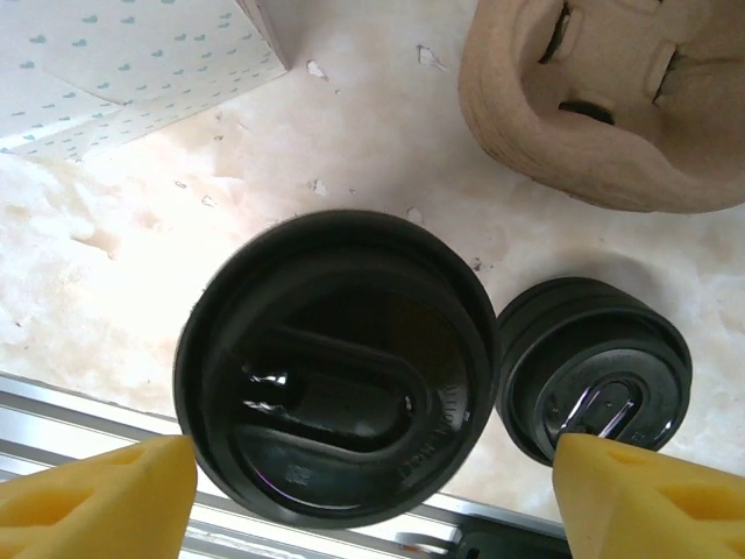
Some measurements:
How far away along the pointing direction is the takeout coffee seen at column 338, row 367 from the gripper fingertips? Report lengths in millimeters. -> about 25 mm
